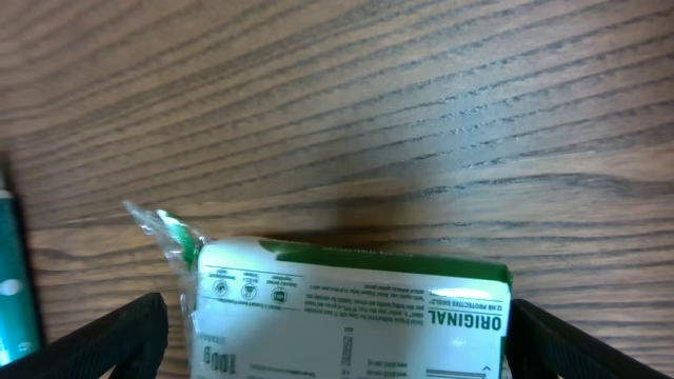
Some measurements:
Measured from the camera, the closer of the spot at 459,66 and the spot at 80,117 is the spot at 459,66.
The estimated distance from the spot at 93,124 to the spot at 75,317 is 0.077 m.
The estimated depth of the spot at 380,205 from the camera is 0.116 m.
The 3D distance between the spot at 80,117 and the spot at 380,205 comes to 0.124 m.
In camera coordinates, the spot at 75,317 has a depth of 0.135 m.
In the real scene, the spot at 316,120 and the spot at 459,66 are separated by 0.051 m, point to point.
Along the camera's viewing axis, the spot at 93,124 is 0.135 m out.
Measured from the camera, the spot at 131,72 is 0.132 m away.
